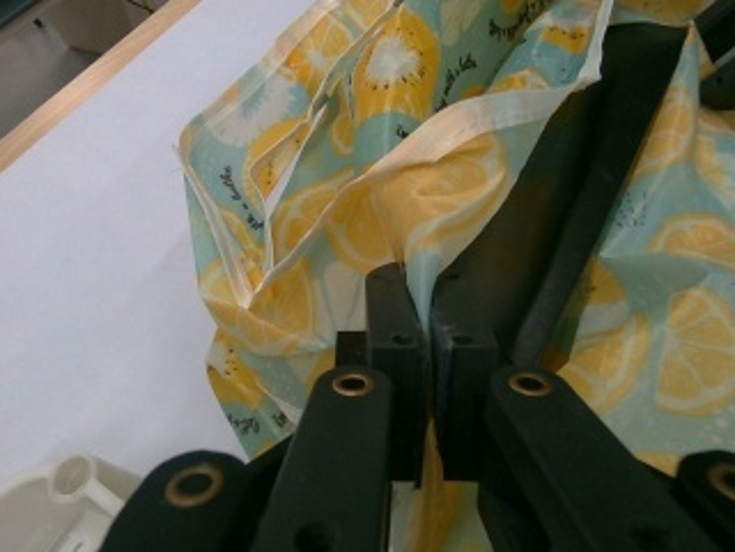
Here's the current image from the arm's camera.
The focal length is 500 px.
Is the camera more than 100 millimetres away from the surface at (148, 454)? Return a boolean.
True
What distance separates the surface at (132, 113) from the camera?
341 millimetres.
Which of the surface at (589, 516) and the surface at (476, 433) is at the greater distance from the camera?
The surface at (476, 433).
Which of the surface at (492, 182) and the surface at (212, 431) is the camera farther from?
The surface at (212, 431).
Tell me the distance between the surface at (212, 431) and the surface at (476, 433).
150 millimetres.
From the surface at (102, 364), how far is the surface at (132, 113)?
193 millimetres.
